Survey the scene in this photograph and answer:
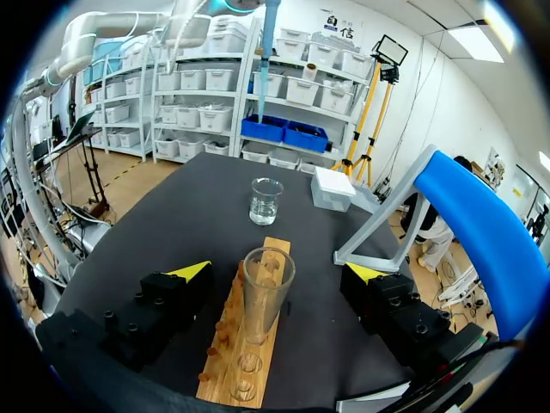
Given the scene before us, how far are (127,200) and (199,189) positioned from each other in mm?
1587

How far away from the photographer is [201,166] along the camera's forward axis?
1.831 ft

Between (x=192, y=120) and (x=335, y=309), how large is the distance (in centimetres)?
200.0

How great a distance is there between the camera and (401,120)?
1.792m

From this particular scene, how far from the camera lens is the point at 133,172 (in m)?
1.749

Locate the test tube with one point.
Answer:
(266, 292)

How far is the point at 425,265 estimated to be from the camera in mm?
1318

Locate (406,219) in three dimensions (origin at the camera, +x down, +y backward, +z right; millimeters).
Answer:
(160, -1265, 1085)

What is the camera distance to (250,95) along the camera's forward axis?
4.962 feet

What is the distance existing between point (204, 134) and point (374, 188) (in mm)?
2444

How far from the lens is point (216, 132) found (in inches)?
66.83

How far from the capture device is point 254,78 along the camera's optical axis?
1.431 m

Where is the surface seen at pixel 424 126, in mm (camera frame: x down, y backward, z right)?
(-1030, -1748, 2033)

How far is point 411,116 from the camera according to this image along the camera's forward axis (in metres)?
1.736

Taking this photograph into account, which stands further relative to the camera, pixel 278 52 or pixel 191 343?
pixel 278 52

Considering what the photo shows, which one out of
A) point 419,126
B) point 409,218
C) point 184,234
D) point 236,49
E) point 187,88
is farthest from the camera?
point 419,126

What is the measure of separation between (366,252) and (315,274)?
0.498ft

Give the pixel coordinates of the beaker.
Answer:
[265, 200]

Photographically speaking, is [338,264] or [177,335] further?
[338,264]
